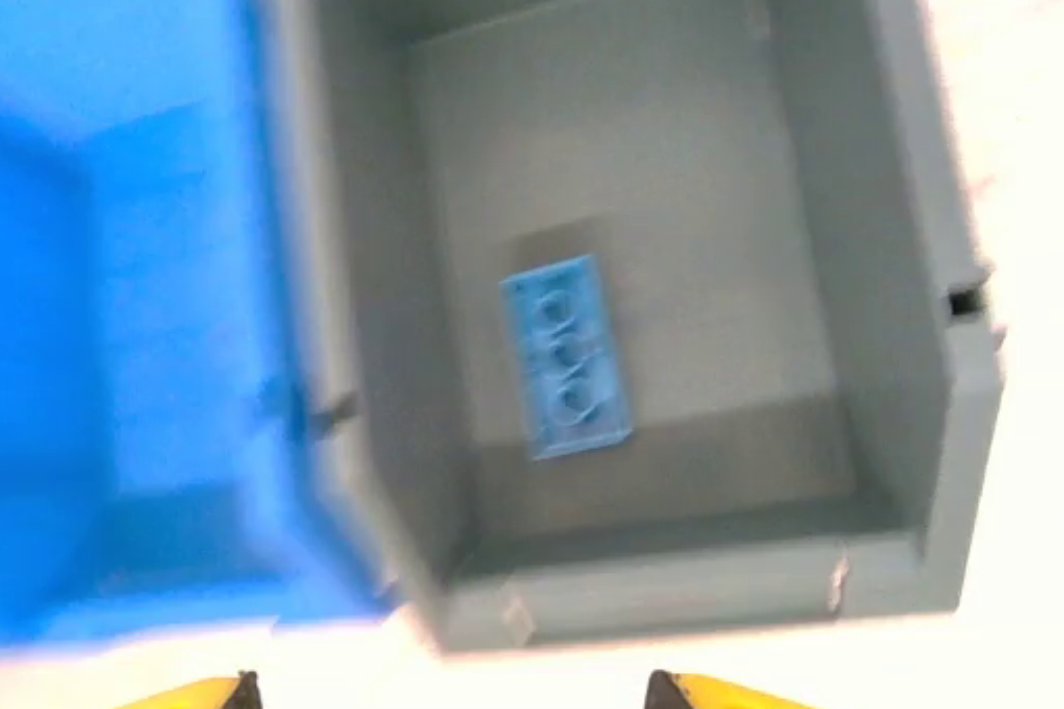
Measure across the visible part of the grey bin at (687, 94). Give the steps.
Real size ≈ 15.4 cm
Edges: (302, 285), (969, 229)
Size in pixels = √((969 − 302)² + (285 − 229)²) = 669 px
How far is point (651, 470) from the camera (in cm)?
29.5
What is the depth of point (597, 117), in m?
0.311
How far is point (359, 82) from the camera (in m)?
0.264
